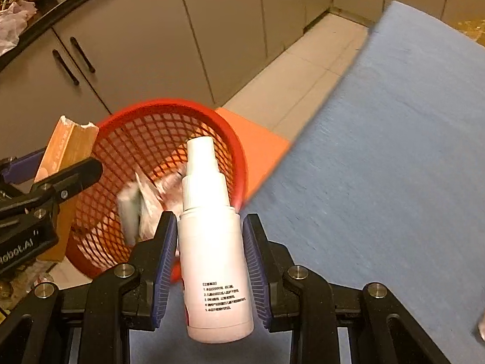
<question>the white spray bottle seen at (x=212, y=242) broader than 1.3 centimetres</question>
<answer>Yes.</answer>
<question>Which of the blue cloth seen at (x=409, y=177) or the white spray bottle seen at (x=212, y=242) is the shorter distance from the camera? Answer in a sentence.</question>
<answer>That would be the white spray bottle.</answer>
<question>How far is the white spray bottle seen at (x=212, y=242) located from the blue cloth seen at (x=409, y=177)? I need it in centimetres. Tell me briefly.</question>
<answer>approx 20.8 centimetres</answer>
